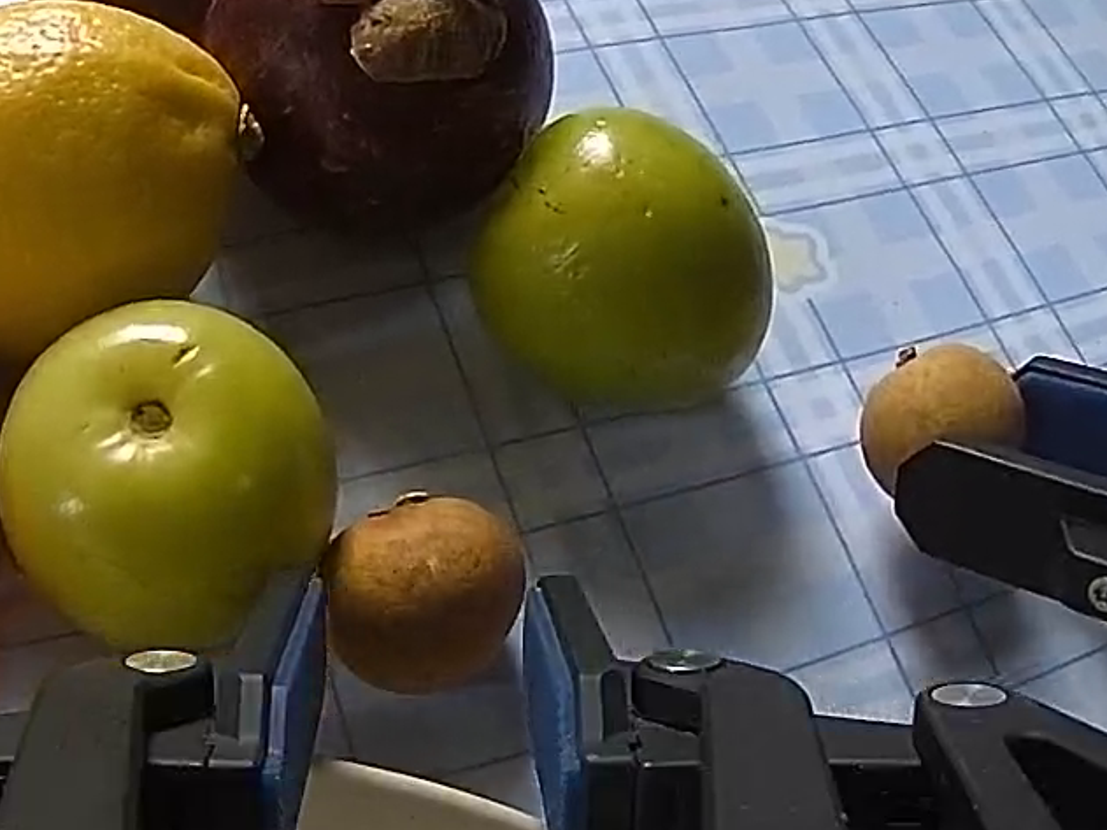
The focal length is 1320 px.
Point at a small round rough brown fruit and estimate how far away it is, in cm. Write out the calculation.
Pixel: (427, 579)
Endpoints: (418, 493), (434, 691)
Apparent size = √((434 − 418)² + (691 − 493)²) = 199 px
Physical size ≈ 2.4 cm
Depth = focal length × physical size / apparent size = 1320 × 2.4 / 199 = 15.9 cm
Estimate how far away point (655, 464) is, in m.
0.215
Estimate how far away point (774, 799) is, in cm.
8.1
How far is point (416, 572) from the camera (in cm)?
15.2
